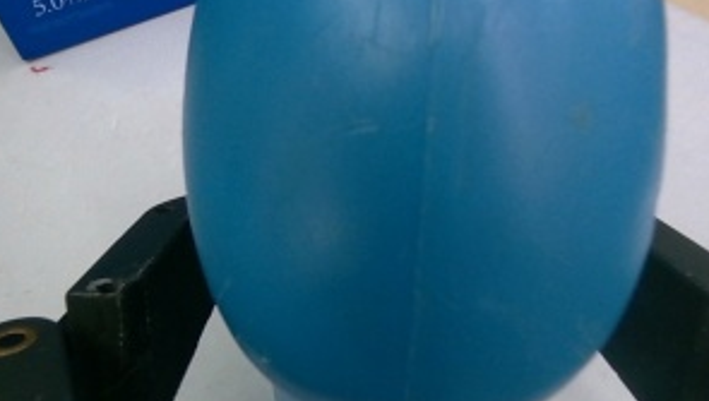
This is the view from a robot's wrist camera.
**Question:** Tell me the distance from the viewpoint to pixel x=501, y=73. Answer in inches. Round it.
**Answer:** 2

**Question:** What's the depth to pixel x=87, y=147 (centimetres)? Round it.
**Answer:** 26

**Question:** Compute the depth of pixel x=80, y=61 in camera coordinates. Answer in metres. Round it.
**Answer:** 0.31

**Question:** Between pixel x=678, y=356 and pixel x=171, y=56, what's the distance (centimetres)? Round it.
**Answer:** 30

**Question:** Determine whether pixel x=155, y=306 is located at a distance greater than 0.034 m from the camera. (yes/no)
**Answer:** Yes

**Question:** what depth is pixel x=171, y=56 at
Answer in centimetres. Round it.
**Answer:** 31

